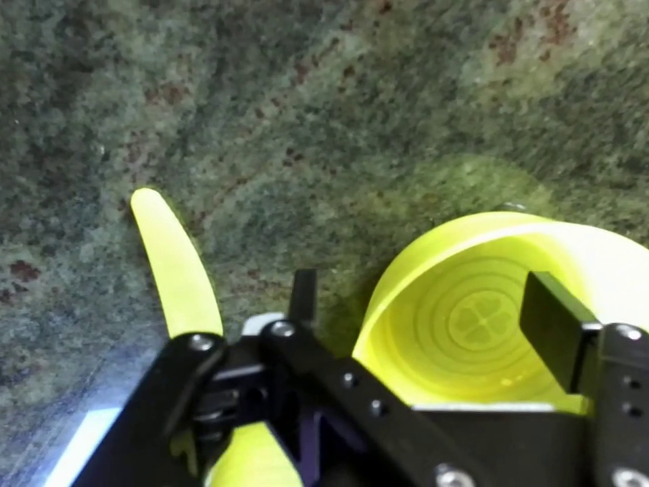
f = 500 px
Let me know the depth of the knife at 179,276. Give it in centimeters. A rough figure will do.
20 cm
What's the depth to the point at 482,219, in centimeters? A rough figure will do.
18 cm
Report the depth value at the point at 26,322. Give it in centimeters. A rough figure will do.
21 cm
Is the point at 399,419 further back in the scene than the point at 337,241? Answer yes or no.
no
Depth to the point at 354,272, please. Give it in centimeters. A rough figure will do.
20 cm
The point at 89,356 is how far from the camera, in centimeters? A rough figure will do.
22 cm
